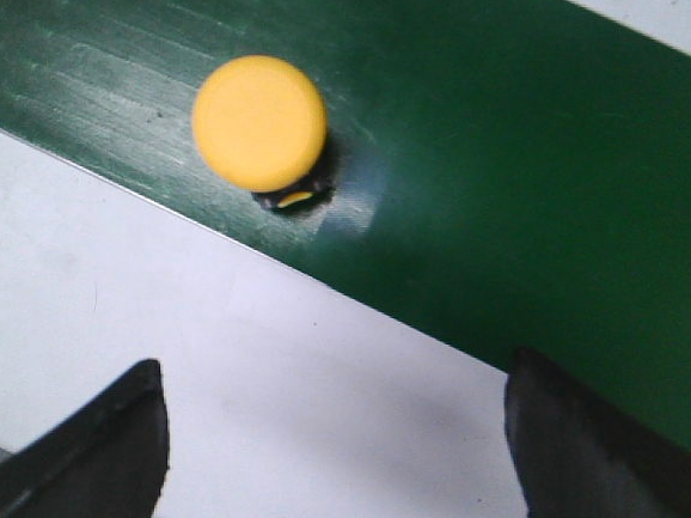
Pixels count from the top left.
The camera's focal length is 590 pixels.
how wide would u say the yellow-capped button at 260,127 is About 40 mm across.
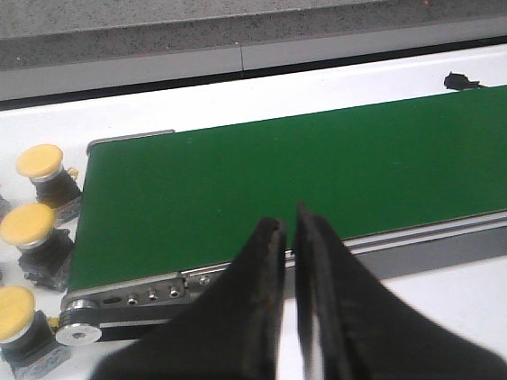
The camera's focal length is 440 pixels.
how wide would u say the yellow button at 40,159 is About 37 mm across.
